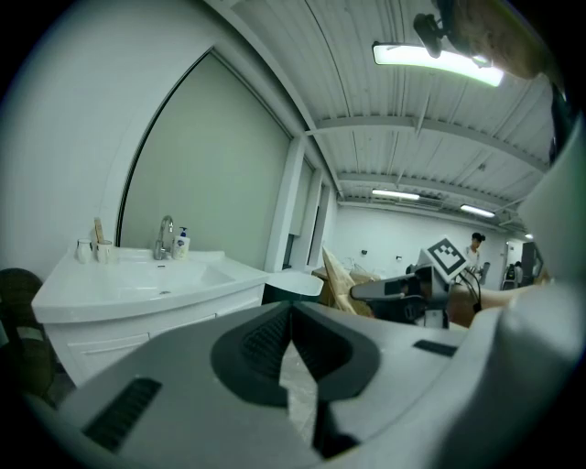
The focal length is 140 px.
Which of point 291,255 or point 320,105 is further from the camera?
point 291,255

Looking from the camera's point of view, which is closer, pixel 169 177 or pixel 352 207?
pixel 169 177

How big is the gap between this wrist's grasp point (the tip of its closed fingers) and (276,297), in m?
0.97

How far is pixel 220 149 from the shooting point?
3.327 feet

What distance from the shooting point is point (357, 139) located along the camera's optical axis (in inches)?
79.62

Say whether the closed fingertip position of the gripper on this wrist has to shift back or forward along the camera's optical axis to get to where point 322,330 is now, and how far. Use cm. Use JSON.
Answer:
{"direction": "back", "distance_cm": 4.0}

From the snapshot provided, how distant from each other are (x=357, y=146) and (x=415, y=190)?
2007 mm

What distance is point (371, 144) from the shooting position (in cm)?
201.8

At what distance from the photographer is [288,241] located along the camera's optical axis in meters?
2.55

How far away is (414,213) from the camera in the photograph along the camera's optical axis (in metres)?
3.34

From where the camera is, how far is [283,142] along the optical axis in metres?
1.78

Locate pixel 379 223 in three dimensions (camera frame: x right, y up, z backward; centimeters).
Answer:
(263.9, 31.7, -375.7)

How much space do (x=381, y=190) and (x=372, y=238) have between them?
59.13 inches

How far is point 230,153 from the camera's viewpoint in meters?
1.11

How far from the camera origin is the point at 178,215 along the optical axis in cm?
82.5

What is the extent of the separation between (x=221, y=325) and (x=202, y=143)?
1.30 meters

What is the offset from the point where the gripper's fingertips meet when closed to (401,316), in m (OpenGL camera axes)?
(0.157, -0.072, -0.047)

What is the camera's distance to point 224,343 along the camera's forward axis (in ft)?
0.16

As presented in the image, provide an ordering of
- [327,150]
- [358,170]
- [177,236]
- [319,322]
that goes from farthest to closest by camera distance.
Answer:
[358,170] > [327,150] > [177,236] > [319,322]

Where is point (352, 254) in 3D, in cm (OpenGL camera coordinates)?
(181.0, -62.4, -394.6)

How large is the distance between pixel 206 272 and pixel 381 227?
437.1 centimetres

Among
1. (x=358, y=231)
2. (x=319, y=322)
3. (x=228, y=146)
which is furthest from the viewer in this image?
(x=358, y=231)

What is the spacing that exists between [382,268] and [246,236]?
12.703ft

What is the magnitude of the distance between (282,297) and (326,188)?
3.05 meters

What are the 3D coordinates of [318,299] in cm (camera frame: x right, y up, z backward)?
(21.8, -54.8, -107.9)

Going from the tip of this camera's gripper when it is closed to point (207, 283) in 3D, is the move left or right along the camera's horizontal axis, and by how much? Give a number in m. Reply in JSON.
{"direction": "left", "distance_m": 0.534}
